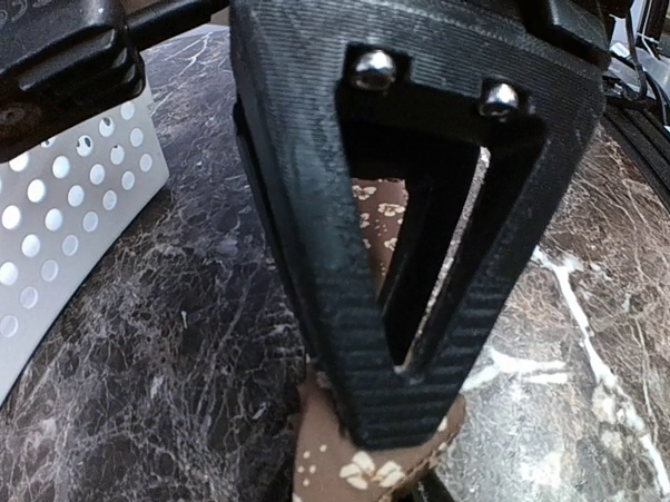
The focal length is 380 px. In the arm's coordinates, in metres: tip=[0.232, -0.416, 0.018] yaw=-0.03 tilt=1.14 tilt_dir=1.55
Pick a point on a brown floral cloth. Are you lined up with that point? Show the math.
Brown floral cloth: pixel (347, 489)
Going straight down, the gripper lands at: (355, 471)
Gap right in the picture ~ -0.001 m
Gap up in the picture ~ -0.009 m
Picture right, in the arm's axes = (cos(yaw), sin(yaw)) = (cos(-0.03), sin(-0.03)) = (1.000, -0.030)
Picture up, in the arm's axes = (-sin(yaw), cos(yaw)) = (0.030, 1.000)
Move = gap right * picture right + gap up * picture up = -0.001 * (1.000, -0.030) + (-0.009) * (0.030, 1.000) = (-0.001, -0.009) m
New position = tip + move = (0.232, -0.416) + (-0.001, -0.009) = (0.231, -0.425) m
Distance to move = sqrt((-0.001)**2 + (-0.009)**2) = 0.009 m
Lined up (within 0.02 m)? 0.009 < 0.02, so yes
